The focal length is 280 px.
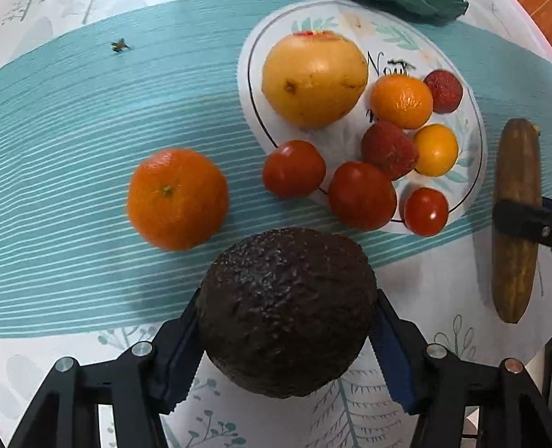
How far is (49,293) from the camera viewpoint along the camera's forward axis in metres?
0.121

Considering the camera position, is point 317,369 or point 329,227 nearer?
point 317,369

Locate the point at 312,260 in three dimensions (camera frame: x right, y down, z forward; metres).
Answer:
(0.011, 0.011, 0.082)

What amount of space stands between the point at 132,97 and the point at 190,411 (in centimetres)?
18.5

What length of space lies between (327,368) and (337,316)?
1.7 centimetres

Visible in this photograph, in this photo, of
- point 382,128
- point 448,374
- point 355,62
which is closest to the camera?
point 448,374

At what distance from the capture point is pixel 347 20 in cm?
18.4

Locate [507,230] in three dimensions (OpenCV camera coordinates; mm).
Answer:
(130, 4, 121)

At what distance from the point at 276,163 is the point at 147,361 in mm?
99

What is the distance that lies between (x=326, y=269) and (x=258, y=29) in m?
0.179

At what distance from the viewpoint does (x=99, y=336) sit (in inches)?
4.84

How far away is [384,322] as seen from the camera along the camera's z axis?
0.291ft

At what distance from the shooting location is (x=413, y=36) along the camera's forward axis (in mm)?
194

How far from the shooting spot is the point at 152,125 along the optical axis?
0.147m

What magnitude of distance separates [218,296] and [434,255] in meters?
0.140

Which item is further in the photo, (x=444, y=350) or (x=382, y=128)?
(x=382, y=128)

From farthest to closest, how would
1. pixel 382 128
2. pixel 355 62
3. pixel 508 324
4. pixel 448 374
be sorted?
pixel 508 324, pixel 382 128, pixel 355 62, pixel 448 374

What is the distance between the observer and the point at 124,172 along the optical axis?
0.140 meters

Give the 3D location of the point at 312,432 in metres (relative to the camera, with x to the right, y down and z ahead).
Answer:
(0.020, 0.119, 0.129)

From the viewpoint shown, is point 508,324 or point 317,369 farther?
point 508,324

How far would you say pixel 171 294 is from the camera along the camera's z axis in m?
0.133

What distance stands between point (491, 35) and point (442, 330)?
1.246ft

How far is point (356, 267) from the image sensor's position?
8.9cm
